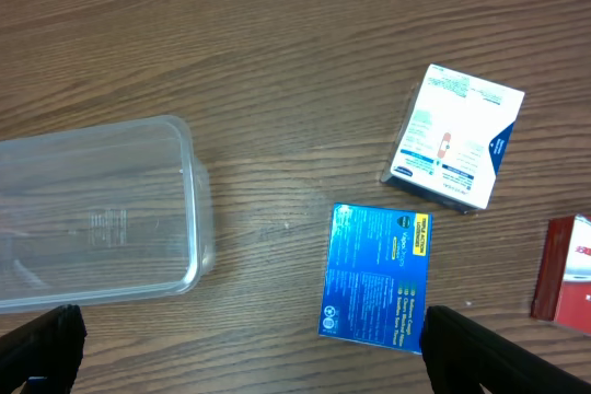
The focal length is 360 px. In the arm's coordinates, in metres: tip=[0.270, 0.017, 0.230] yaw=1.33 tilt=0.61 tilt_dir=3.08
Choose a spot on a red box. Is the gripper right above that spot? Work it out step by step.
Red box: pixel (568, 291)
Where the gripper would land: (281, 277)
Offset right in the picture ≈ 0.221 m
Offset up in the picture ≈ -0.006 m
Picture right, in the arm's axes = (cos(yaw), sin(yaw)) = (cos(1.33), sin(1.33)) = (0.238, 0.971)
Picture up, in the arm's axes = (-sin(yaw), cos(yaw)) = (-0.971, 0.238)
Move = offset right × picture right + offset up × picture up = 0.221 × (0.238, 0.971) + (-0.006) × (-0.971, 0.238) = (0.058, 0.213) m
Goal = tip + move = (0.270, 0.017) + (0.058, 0.213) = (0.328, 0.230) m
Length of the move = √(0.058² + 0.213²) = 0.221 m
Lined up (within 0.02 m)? 0.221 ≥ 0.02, so no
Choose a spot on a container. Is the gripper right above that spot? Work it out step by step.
Container: pixel (93, 235)
Where the gripper would land: (281, 277)
Offset right in the picture ≈ -0.194 m
Offset up in the picture ≈ 0.039 m
Picture right, in the arm's axes = (cos(yaw), sin(yaw)) = (cos(1.33), sin(1.33)) = (0.238, 0.971)
Picture up, in the arm's axes = (-sin(yaw), cos(yaw)) = (-0.971, 0.238)
Move = offset right × picture right + offset up × picture up = -0.194 × (0.238, 0.971) + 0.039 × (-0.971, 0.238) = (-0.084, -0.179) m
Goal = tip + move = (0.270, 0.017) + (-0.084, -0.179) = (0.186, -0.162) m
Length of the move = √((-0.084)² + (-0.179)²) = 0.198 m
Lined up (within 0.02 m)? 0.198 ≥ 0.02, so no
